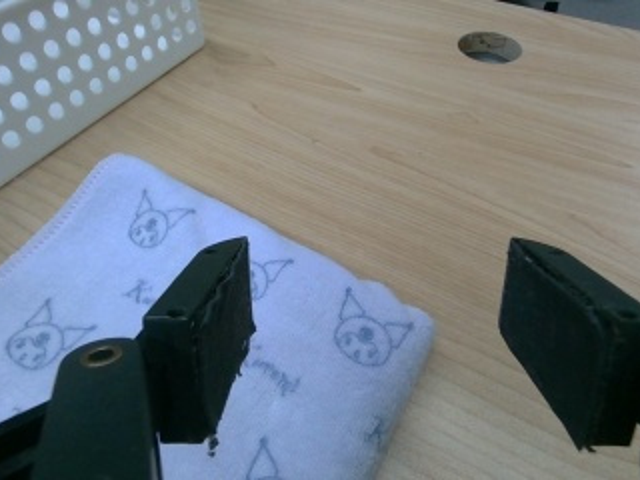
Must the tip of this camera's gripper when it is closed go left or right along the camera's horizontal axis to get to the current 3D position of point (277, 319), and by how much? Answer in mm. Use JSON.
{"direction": "left", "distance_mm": 29}

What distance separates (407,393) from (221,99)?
23.3 centimetres

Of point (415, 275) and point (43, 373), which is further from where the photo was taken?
point (415, 275)

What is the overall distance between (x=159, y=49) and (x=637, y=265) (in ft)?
1.043

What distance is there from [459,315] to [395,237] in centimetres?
5.1

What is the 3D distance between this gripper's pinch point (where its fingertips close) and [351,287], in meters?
0.054

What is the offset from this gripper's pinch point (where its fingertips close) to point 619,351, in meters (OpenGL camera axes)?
(0.031, -0.010, 0.049)

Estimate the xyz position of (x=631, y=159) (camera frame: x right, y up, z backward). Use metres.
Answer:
(0.186, 0.048, -0.249)

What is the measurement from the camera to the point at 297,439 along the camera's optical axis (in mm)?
137

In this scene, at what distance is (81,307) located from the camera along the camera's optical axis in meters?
0.171

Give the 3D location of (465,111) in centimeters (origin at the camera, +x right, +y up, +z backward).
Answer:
(9.6, 8.5, -28.3)

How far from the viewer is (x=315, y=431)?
13.8cm

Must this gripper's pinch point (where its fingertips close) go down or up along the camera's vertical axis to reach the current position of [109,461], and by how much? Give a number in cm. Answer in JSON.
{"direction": "down", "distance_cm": 1.8}

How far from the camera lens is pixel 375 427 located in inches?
5.54

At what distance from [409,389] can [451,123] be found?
18.5 cm

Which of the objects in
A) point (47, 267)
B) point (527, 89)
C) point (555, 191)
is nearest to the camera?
point (47, 267)

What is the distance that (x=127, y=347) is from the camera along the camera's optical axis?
6.8 centimetres

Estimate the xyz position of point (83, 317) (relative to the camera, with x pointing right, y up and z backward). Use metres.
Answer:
(-0.090, -0.029, -0.168)

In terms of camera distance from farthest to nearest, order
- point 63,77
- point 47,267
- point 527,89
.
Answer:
1. point 527,89
2. point 63,77
3. point 47,267

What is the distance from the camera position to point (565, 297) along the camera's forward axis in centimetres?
7.3

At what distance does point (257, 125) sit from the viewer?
0.281 metres

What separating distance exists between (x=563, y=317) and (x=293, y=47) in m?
0.321

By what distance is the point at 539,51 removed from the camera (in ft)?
1.079

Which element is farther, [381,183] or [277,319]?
[381,183]

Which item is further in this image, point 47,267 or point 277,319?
point 47,267

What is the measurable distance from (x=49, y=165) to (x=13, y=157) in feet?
0.062

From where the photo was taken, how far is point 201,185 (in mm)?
248
